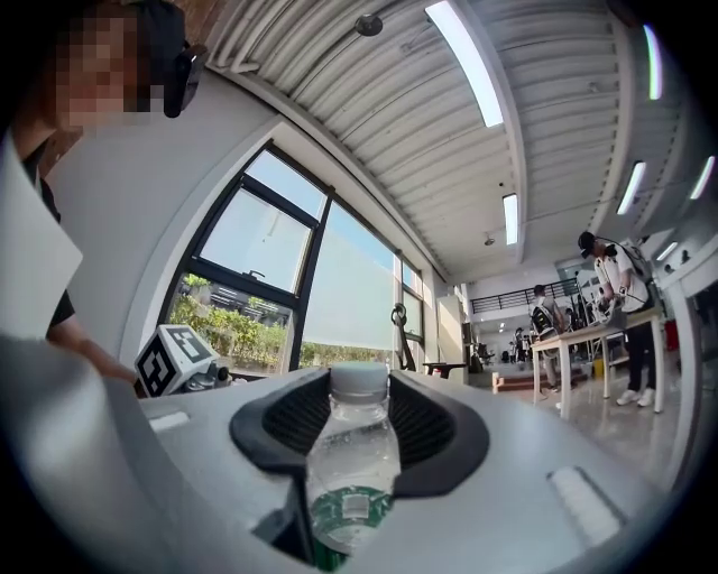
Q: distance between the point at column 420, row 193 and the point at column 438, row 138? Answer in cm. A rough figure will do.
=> 83 centimeters.
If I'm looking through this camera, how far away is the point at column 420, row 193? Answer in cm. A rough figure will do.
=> 224 centimeters.
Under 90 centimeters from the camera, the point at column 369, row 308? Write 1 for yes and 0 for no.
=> 0
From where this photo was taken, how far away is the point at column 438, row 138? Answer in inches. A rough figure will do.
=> 58 inches.
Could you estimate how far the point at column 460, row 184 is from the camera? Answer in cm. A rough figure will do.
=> 197 centimeters.
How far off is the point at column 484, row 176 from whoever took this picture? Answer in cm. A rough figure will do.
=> 177 centimeters.
